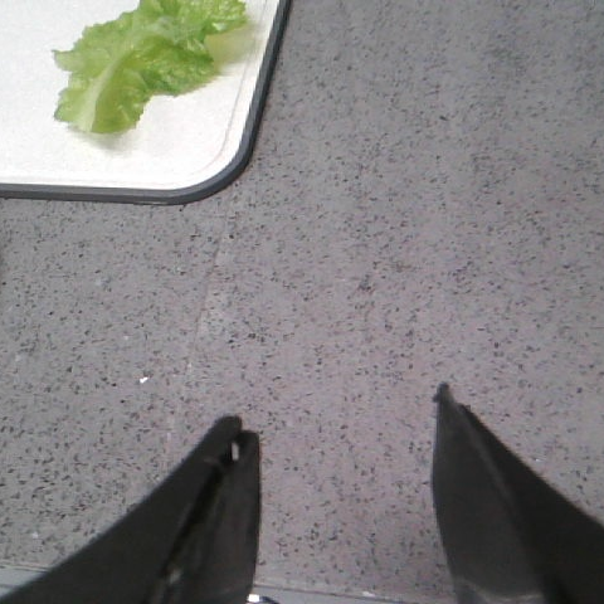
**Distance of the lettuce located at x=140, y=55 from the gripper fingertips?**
I'd put it at 0.370 meters.

